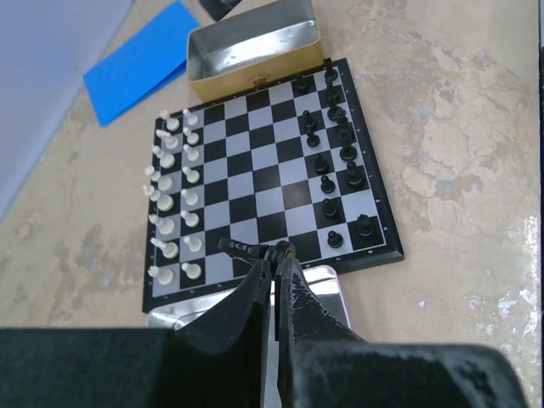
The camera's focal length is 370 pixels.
Subtracting the depth of the point at x=459, y=337 from that of the point at x=388, y=209 gives 59 mm.
Checking the point at x=206, y=215 against the point at x=167, y=317, the farther from the camera turns out to be the point at x=206, y=215.
Measured in 3D, the distance from the point at x=388, y=209 to the point at x=398, y=234 is 28 mm.
Comparing how far the point at x=398, y=234 and the point at x=356, y=89 are from the camera, the farther is the point at x=356, y=89.
